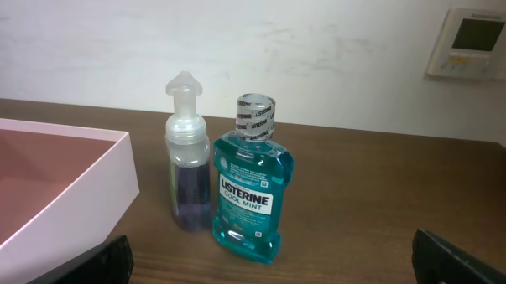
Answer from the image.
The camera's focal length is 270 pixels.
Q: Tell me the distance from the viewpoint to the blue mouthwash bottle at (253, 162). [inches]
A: 9.0
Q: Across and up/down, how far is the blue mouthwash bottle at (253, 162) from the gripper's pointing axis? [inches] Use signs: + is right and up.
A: (-0.3, -1.3)
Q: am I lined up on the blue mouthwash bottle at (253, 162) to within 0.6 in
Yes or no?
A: no
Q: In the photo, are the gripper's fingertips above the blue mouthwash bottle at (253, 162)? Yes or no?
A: no
